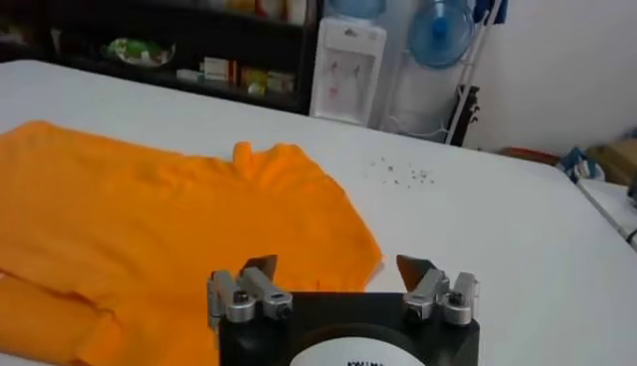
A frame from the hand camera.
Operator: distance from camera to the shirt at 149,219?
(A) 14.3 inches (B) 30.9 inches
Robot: (A) 14.3 inches
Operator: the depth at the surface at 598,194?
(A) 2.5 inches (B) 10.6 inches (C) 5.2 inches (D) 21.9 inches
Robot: (D) 21.9 inches
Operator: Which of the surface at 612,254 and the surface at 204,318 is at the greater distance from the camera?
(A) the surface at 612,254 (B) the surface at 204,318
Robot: (A) the surface at 612,254
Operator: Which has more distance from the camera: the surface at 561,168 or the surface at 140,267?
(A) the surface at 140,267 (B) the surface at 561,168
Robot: (B) the surface at 561,168
